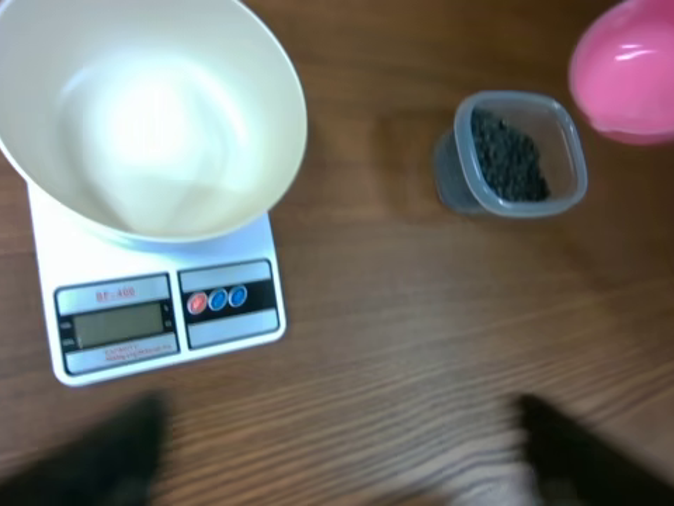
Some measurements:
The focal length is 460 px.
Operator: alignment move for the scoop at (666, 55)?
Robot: right 16.4 cm; up 6.2 cm
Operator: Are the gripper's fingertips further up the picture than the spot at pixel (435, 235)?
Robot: no
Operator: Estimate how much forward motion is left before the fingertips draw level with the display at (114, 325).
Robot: about 17.0 cm
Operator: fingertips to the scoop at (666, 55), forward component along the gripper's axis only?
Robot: about 18.7 cm
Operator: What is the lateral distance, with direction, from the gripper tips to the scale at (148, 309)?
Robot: left 13.6 cm
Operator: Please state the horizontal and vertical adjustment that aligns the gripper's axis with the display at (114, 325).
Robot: left 15.4 cm; down 9.7 cm
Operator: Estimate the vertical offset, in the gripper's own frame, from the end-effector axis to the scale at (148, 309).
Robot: down 9.3 cm
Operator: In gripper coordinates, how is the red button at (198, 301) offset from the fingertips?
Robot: left 10.8 cm; down 9.7 cm; forward 20.0 cm
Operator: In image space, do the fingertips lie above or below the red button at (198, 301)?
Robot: below
